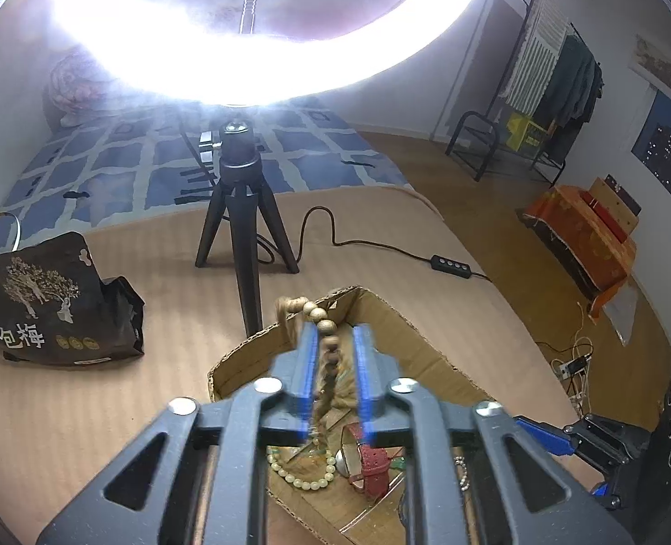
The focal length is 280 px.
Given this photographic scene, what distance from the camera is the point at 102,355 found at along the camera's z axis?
0.611ft

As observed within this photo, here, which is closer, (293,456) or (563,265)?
(293,456)

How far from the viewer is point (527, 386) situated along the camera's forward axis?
295 millimetres

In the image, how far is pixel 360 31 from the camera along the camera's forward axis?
112 mm

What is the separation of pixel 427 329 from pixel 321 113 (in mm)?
769

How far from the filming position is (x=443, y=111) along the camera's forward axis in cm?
170.5

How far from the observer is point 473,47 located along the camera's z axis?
129.9 cm

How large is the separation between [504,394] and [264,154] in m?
0.595

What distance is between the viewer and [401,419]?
0.232 feet

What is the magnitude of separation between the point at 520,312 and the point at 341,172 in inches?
33.08

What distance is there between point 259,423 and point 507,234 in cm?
148.5

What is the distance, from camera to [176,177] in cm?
43.2

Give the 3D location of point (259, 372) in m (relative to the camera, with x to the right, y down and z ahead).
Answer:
(-0.068, 0.091, 0.236)

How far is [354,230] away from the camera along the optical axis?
1.363 ft

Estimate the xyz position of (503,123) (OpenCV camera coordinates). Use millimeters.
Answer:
(1267, -1095, 1604)

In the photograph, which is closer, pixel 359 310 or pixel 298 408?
pixel 298 408

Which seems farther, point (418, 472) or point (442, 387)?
point (442, 387)

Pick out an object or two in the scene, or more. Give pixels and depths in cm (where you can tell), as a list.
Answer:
- dark snack bag (47, 310)
- brown wooden bead string (327, 337)
- black tripod (243, 210): 19.7 cm
